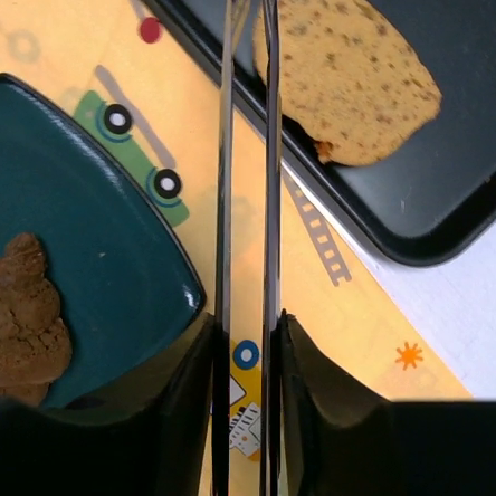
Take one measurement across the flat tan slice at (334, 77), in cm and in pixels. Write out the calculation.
True size ≈ 7.7 cm
Edge pixels: (286, 115), (395, 29)
Size in the image = √((395 - 286)² + (115 - 29)²) = 139 px
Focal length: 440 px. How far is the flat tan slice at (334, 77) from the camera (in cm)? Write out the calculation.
Distance = focal length · true size / size in the image = 440 · 7.7 / 139 = 24.4 cm
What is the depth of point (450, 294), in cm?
29.1
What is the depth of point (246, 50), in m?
0.25
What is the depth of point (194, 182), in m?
0.27
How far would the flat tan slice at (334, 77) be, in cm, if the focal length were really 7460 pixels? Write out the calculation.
Distance = focal length · true size / size in the image = 7460 · 7.7 / 139 = 413.3 cm
